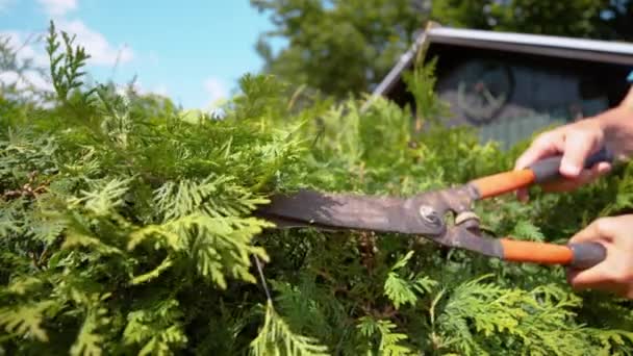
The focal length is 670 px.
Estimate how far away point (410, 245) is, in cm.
87.6
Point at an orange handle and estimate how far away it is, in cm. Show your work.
Position in the image: (554, 253)
Opposite edges: (503, 250), (606, 255)
Apparent span = √((606 - 503)² + (255 - 250)²) = 103 px
True span ≈ 13.7 cm
Distance = focal length · true span / apparent span = 670 · 13.7 / 103 = 89.1 cm
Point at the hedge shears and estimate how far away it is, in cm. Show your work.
Position in the image: (437, 214)
Opposite edges: (259, 208), (603, 246)
Apparent span = √((603 - 259)² + (246 - 208)²) = 346 px
True span ≈ 44.7 cm
Distance = focal length · true span / apparent span = 670 · 44.7 / 346 = 86.6 cm
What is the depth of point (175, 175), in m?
0.694
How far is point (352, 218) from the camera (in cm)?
77.5
